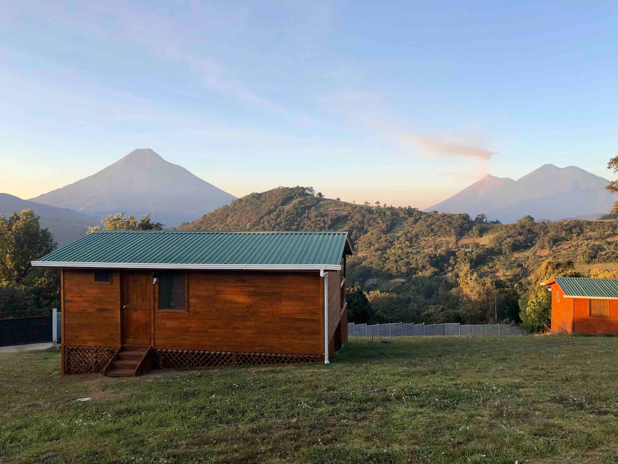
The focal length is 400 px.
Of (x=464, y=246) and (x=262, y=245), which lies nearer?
(x=262, y=245)

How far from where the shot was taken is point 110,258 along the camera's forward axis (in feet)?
38.2

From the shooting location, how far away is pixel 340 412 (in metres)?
6.66

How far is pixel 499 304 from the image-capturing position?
44.8 meters

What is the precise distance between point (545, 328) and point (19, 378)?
32409 millimetres

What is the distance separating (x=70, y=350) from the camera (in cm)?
1196

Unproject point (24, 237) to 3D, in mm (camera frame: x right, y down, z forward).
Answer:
(-22825, 476, 31891)

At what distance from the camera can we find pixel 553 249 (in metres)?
69.1

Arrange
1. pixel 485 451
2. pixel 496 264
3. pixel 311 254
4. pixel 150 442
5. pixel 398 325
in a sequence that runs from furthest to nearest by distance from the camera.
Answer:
pixel 496 264, pixel 398 325, pixel 311 254, pixel 150 442, pixel 485 451

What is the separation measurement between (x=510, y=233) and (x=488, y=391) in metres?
78.8

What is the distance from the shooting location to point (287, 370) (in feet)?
32.6

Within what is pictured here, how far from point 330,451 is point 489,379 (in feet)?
16.7

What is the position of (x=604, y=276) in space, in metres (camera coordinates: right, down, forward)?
(28.45, 4.28, 38.16)

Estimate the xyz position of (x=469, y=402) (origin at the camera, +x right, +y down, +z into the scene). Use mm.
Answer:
(2822, 2994, 6980)

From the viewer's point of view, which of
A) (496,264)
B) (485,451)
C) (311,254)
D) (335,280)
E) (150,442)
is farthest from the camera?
(496,264)

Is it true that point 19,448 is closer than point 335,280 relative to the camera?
Yes

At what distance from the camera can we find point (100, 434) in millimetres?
6344

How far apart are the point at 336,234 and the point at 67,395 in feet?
27.4

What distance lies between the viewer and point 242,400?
24.8 feet

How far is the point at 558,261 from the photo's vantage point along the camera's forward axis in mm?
41906

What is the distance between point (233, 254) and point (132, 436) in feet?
19.6

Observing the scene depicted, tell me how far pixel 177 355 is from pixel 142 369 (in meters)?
0.98

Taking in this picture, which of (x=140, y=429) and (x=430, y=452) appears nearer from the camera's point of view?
(x=430, y=452)
